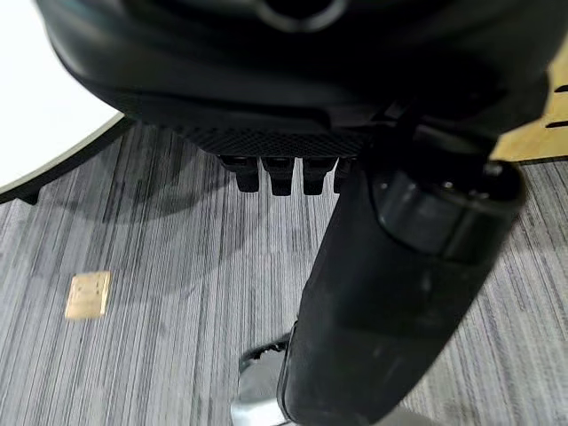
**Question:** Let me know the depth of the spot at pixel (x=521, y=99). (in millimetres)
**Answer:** 55

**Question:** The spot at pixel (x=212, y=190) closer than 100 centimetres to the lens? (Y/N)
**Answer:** Y

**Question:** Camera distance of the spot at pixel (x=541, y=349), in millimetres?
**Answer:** 513

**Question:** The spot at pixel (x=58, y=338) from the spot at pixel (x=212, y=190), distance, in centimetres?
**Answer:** 54.9

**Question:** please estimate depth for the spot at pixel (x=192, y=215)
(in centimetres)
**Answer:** 76.6

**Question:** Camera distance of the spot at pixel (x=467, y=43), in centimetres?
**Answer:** 4.6

